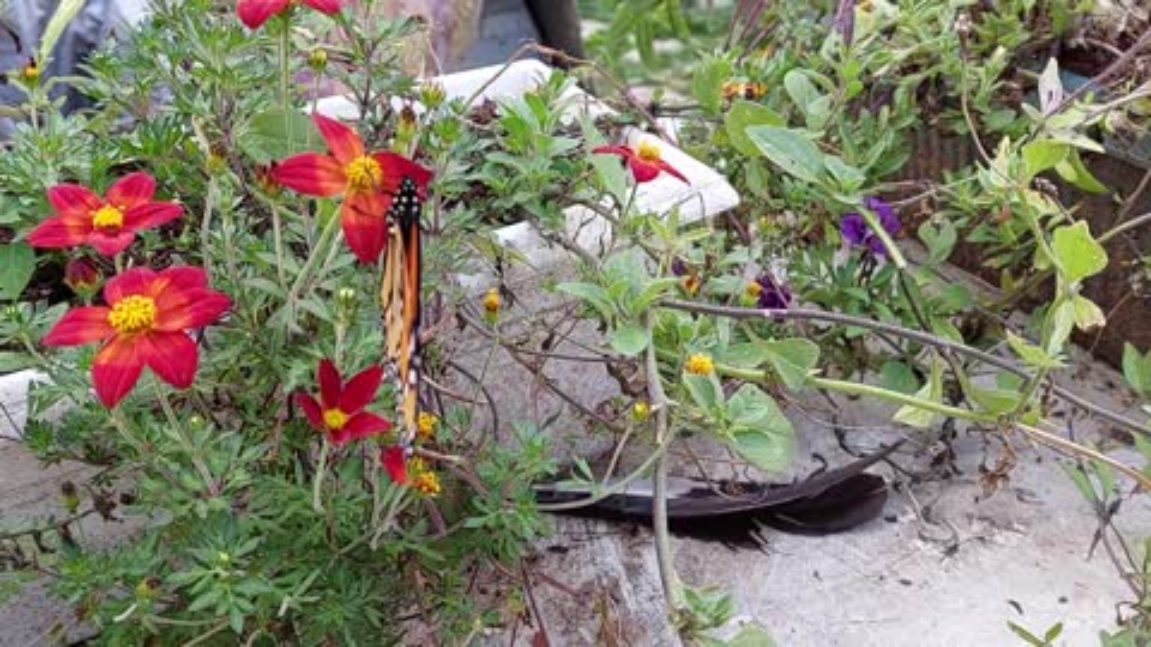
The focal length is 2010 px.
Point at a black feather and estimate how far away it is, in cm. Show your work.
Location: (744, 506)
Edges: (543, 502), (883, 497)
Size in pixels = √((883 − 543)² + (502 − 497)²) = 340 px
True size ≈ 9.3 cm
Depth = focal length × true size / size in pixels = 2010 × 9.3 / 340 = 55.0 cm
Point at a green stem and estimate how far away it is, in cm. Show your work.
Location: (185, 442)
Edges: (157, 382), (217, 494)
Size in pixels = √((217 − 157)² + (494 − 382)²) = 127 px
True size ≈ 2.6 cm
Depth = focal length × true size / size in pixels = 2010 × 2.6 / 127 = 41.1 cm
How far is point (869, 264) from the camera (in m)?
0.57
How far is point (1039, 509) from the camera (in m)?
0.56
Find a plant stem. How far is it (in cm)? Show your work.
Location: (660, 478)
Edges: (651, 310), (677, 624)
Size in pixels = √((677 − 651)² + (624 − 310)²) = 315 px
True size ≈ 6.9 cm
Depth = focal length × true size / size in pixels = 2010 × 6.9 / 315 = 44.0 cm
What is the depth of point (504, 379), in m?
0.53
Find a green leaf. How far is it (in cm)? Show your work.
Location: (761, 430)
Edges: (739, 389), (780, 468)
Size in pixels = √((780 − 739)² + (468 − 389)²) = 89 px
True size ≈ 2.0 cm
Depth = focal length × true size / size in pixels = 2010 × 2.0 / 89 = 45.2 cm
